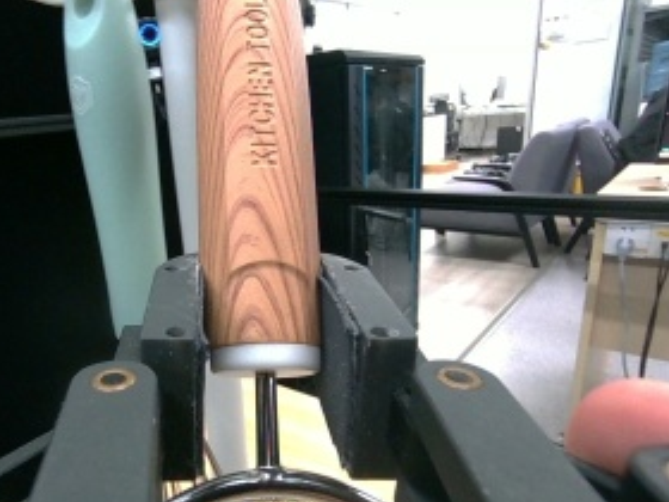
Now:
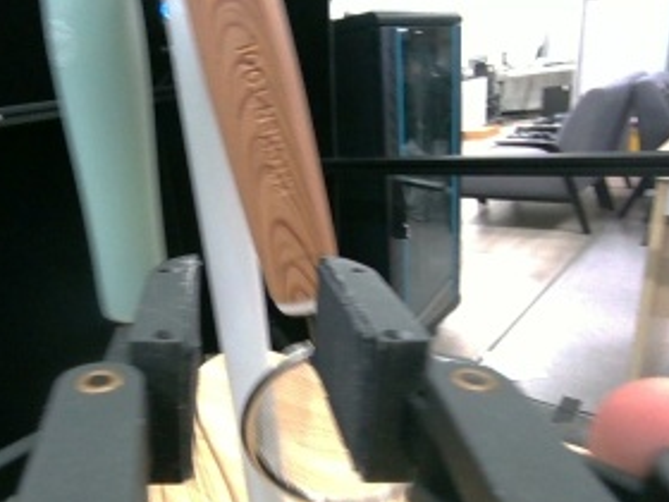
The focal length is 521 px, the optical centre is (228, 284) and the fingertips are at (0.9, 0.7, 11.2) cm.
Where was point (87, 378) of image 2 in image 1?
[102, 376]
